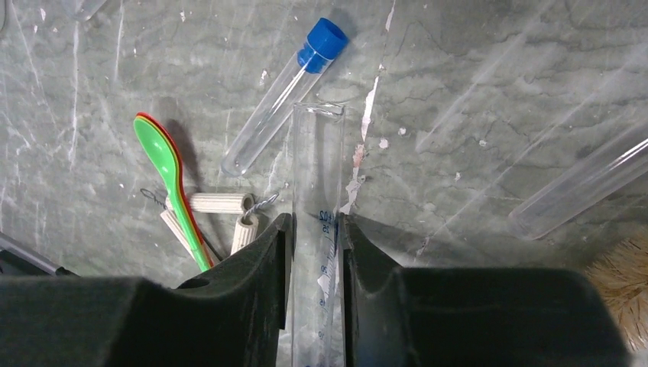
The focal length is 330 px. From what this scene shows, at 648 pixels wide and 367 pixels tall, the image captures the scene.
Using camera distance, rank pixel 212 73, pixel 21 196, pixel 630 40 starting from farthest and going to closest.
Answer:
1. pixel 21 196
2. pixel 212 73
3. pixel 630 40

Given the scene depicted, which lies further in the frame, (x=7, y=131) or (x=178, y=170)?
(x=7, y=131)

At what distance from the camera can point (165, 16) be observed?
150 mm

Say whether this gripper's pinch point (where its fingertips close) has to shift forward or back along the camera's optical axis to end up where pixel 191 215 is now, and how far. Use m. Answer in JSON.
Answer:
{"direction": "forward", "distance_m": 0.027}

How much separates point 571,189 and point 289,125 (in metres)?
0.109

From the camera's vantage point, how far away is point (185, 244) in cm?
19.2

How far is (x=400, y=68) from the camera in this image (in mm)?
119

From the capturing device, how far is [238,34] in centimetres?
13.9

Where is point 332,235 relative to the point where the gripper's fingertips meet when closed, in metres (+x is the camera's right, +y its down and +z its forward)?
(0.007, 0.007, 0.007)

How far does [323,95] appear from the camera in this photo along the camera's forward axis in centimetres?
13.4

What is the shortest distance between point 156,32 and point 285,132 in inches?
3.13

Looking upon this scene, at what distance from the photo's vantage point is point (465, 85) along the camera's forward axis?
0.370 ft

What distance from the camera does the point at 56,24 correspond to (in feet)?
0.591

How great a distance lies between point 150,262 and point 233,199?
0.371 feet

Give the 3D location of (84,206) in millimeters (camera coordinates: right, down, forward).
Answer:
(-179, 18, 239)

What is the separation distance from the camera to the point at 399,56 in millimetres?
118

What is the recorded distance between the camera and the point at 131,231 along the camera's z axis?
22.7cm

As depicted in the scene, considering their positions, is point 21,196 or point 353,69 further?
point 21,196

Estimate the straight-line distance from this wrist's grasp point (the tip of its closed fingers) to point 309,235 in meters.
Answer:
0.014

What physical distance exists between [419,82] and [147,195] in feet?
0.573

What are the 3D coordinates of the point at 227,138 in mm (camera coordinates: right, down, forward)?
(-50, -21, 162)

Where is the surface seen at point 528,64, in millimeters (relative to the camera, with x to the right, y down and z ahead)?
(62, -37, 103)

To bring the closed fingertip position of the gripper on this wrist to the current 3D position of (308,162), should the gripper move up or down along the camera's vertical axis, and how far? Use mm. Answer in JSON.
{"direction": "up", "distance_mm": 27}

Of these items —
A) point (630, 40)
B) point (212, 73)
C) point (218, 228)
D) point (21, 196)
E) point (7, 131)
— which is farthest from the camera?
point (21, 196)

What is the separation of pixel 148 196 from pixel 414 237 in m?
0.162

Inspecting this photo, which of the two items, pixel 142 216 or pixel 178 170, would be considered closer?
pixel 178 170

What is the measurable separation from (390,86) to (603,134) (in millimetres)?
69
